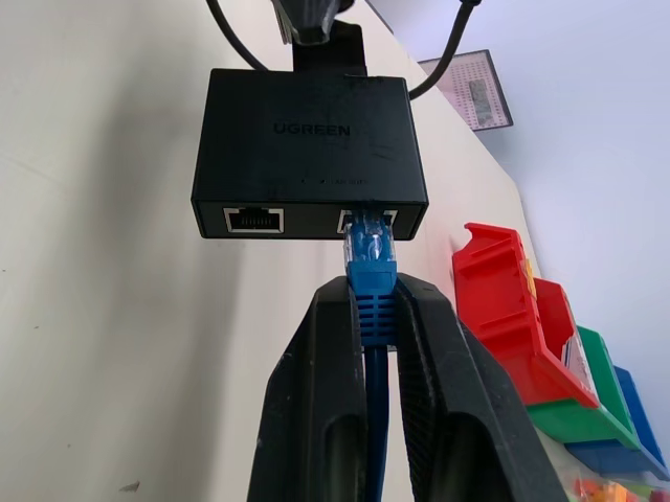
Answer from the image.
Q: Camera-to-spot at pixel column 535, row 338 range in inches? Leave out the unit.
A: 13.4
Q: Straight-line distance, the spot at pixel column 138, row 384 to the spot at pixel column 116, row 18 in inches? Leave out the unit.
A: 8.5
Q: Estimate depth: the spot at pixel column 116, row 18. (Unit: inches) Leave out the unit.
A: 9.8
Q: Which is further off, the spot at pixel column 138, row 384 or the spot at pixel column 41, row 27?
A: spot at pixel column 41, row 27
Q: Which sits closer to the camera, the spot at pixel column 219, row 361 or the spot at pixel column 403, row 147, in this frame?
A: spot at pixel column 403, row 147
Q: distance from camera to the spot at pixel column 92, row 324 in inches? Leave out the unit.
A: 6.6
